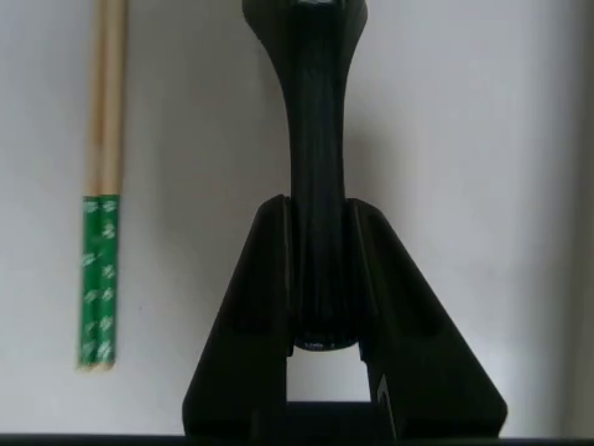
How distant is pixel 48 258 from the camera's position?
0.170m

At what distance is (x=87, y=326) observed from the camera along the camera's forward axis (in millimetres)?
176

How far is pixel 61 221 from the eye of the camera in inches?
6.59

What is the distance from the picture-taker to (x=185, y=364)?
17.8 centimetres

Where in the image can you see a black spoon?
[314,136]
